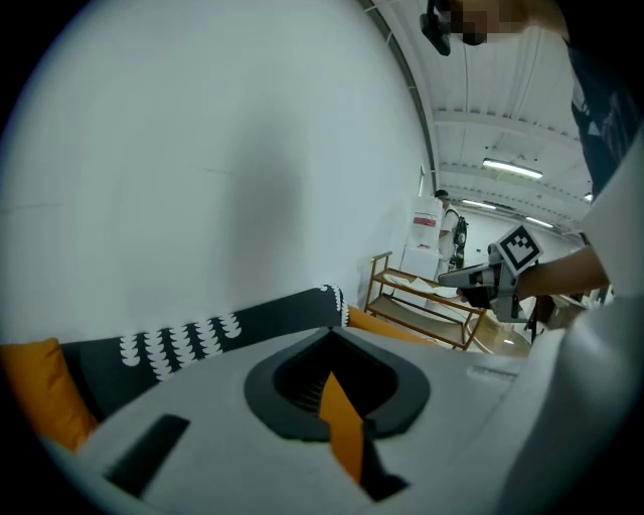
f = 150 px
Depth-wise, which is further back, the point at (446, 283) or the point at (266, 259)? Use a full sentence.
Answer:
Of the point at (446, 283) and the point at (266, 259), the one farther from the camera is the point at (266, 259).
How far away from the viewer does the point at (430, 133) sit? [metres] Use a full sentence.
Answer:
The point at (430, 133) appears at a camera distance of 1.696 m.
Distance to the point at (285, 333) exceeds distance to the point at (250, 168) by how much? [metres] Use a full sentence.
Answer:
Along the optical axis, the point at (285, 333) is offset behind the point at (250, 168) by 0.120 m.
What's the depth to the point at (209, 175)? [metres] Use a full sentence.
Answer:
The camera depth at the point at (209, 175) is 0.263 m.
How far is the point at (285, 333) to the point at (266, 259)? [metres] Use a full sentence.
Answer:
The segment joining the point at (285, 333) and the point at (266, 259) has a length of 0.245 m.
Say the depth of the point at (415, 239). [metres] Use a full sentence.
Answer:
Relative to the camera, the point at (415, 239) sits at a depth of 1.243 m.
